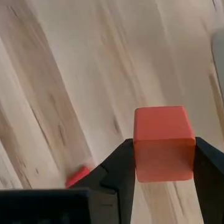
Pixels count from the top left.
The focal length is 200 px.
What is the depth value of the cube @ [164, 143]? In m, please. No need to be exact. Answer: 0.09 m
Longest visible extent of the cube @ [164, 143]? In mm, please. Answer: 41 mm
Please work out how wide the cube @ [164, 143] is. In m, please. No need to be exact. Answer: 0.03 m
